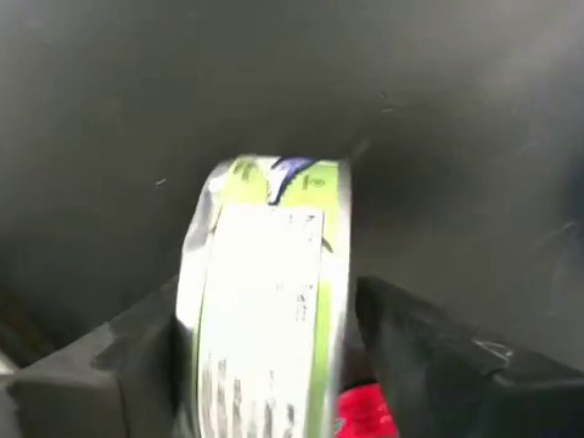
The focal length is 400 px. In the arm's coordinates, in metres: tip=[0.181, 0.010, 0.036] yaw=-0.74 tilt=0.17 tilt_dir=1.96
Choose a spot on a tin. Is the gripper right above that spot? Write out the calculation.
Tin: pixel (273, 304)
Going straight down, the gripper lands at: (277, 291)
Gap right in the image ≈ 0.002 m
Gap up in the image ≈ 0.014 m, ignoring height (the point only appears below the landing spot because of the viewpoint)
Image right, in the arm's axes = (cos(yaw), sin(yaw)) = (cos(-0.74), sin(-0.74)) = (0.738, -0.674)
Image up, in the arm's axes = (-sin(yaw), cos(yaw)) = (0.674, 0.738)
Move = gap right * image right + gap up * image up = 0.002 * (0.738, -0.674) + 0.014 * (0.674, 0.738) = (0.011, 0.009) m
Goal = tip + move = (0.181, 0.010) + (0.011, 0.009) = (0.192, 0.019) m
Distance to move = sqrt(0.011^2 + 0.009^2) = 0.014 m
Lined up (within 0.02 m)? 0.014 < 0.02, so yes
